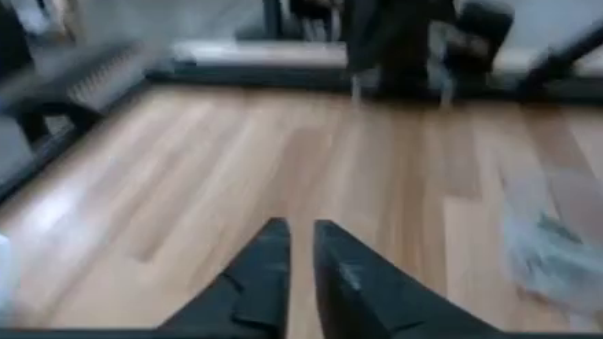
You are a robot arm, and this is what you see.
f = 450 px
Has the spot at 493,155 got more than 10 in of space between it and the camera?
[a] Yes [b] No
[a] Yes
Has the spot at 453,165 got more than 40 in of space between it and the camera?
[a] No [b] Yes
[a] No
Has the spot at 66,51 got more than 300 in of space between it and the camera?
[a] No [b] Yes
[a] No
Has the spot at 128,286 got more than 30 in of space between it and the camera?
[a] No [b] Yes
[a] No
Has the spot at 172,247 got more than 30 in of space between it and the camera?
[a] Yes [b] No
[b] No
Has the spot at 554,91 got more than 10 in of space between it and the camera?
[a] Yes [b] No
[a] Yes
